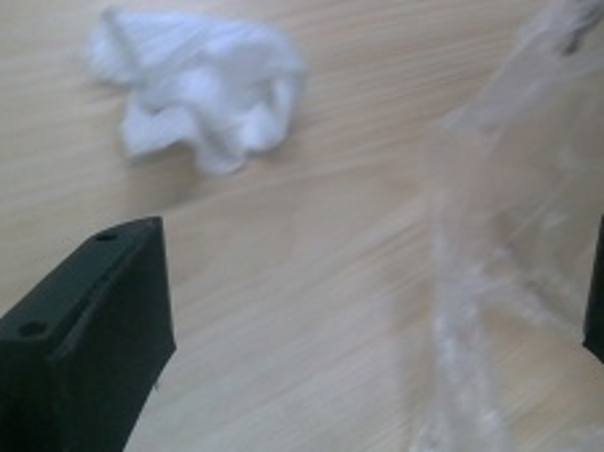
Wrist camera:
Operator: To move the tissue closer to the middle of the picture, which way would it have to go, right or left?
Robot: Right
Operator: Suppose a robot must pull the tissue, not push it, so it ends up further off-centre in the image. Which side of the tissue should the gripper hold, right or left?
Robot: Left
